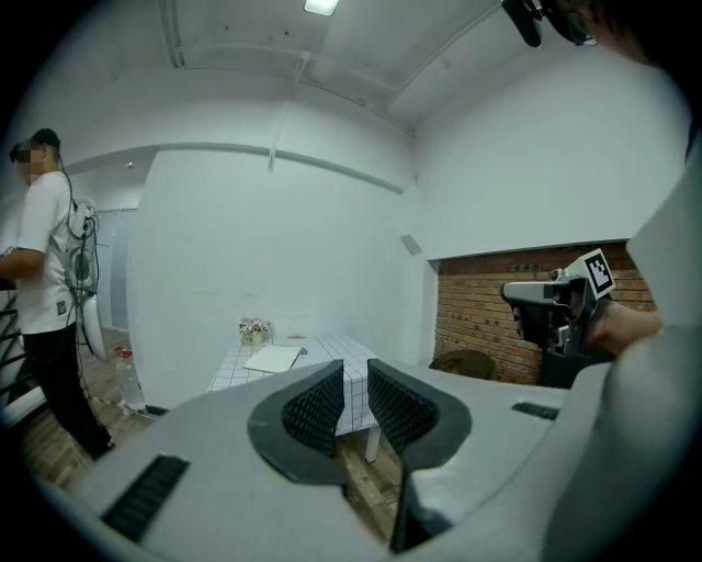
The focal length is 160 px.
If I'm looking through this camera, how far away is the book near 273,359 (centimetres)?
Roughly 75.1 cm from the viewpoint.
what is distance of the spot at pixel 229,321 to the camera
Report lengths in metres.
That's 0.972 m.
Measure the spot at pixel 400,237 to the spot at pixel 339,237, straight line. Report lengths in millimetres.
roughly 652 mm
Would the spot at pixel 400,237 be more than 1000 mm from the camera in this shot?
Yep
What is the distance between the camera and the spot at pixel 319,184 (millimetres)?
Estimated at 1252 mm.
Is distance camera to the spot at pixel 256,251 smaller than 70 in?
Yep
